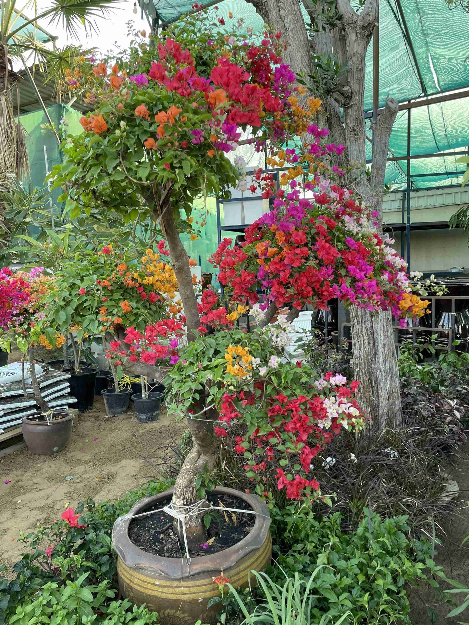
Looking at this photo, what's the depth of the potted plant at column 226, row 366? Use m. A rough figure will do. Tell me briefly.
=> Somewhere near 2.0 m.
Which of these two is further from the camera: the thick twisted trunk at column 203, row 419, the black nursery pot at column 83, row 387? Tell me briefly.
=> The black nursery pot, I'd say.
Is the terracotta planter at column 47, row 434 set back farther from the camera than the surface at column 384, row 265? (yes/no)
=> yes
The terracotta planter at column 47, row 434 is how far from the potted plant at column 226, row 366? Use m. A rough figure will do. Tell me briefly.
=> They're about 2.5 m apart.
